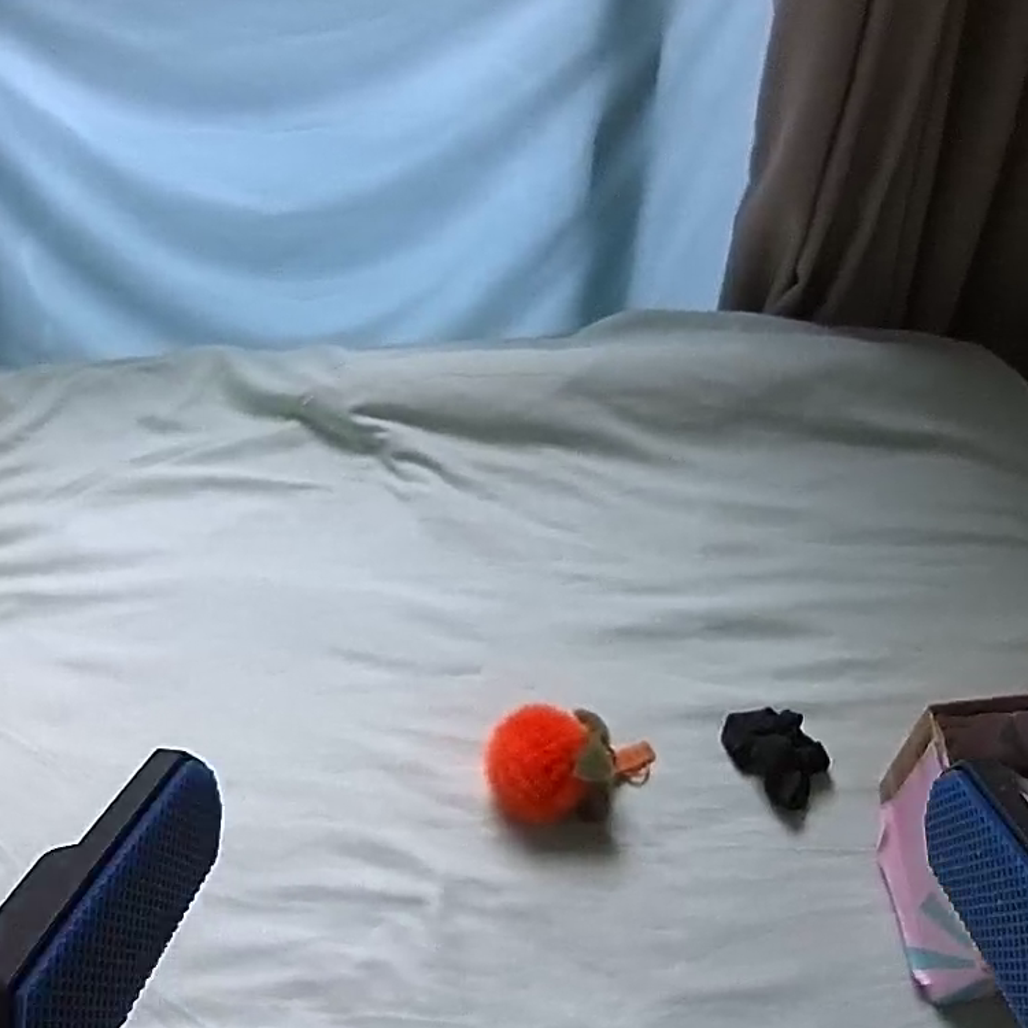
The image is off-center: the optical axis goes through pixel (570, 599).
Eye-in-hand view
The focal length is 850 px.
Relative to the camera, where is the orange fuzzy pumpkin toy? Axes are x right, y down, z forward; units are centimetres.
(-1.7, 13.8, 50.1)

